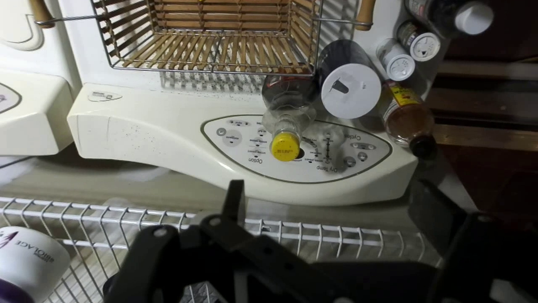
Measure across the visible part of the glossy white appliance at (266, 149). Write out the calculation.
Real size ≈ 66.3 cm
Edge pixels: (83, 86), (399, 196)
Size in pixels = √((399 - 83)² + (196 - 86)²) = 335 px
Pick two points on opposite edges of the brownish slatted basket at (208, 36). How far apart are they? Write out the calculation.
Real size ≈ 32.7 cm
Edge pixels: (102, 37), (317, 37)
Size in pixels = 317 - 102 = 215 px
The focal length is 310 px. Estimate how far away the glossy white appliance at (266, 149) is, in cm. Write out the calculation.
Depth = focal length · real size / size in pixels = 310 · 66.3 / 335 = 61.4 cm
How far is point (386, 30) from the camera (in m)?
0.516
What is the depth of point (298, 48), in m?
0.505
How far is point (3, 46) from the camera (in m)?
0.595
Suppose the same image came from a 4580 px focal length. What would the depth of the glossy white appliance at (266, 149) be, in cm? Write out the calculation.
Depth = focal length · real size / size in pixels = 4580 · 66.3 / 335 = 906.4 cm
